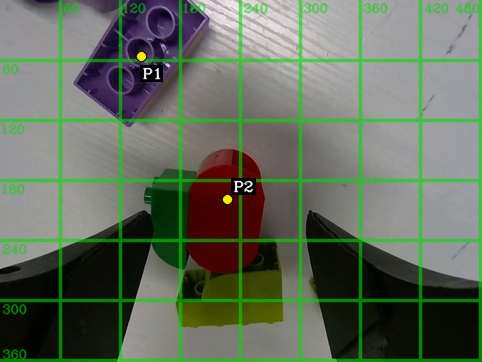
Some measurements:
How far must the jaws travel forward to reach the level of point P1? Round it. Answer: 5 centimetres
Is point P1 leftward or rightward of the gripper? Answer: Left
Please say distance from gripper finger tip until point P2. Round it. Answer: 1 centimetre
